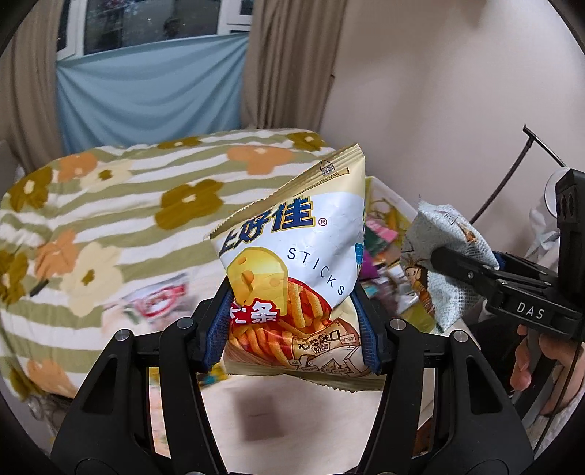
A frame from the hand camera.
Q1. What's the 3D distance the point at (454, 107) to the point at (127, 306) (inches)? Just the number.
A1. 48.2

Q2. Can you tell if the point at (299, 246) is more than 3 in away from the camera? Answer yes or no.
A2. Yes

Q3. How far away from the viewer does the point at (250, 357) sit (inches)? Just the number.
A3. 3.5

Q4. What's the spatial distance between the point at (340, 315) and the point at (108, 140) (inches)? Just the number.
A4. 63.6

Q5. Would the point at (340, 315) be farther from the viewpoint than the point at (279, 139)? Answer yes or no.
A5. No

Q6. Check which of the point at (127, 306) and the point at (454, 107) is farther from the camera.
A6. point at (454, 107)

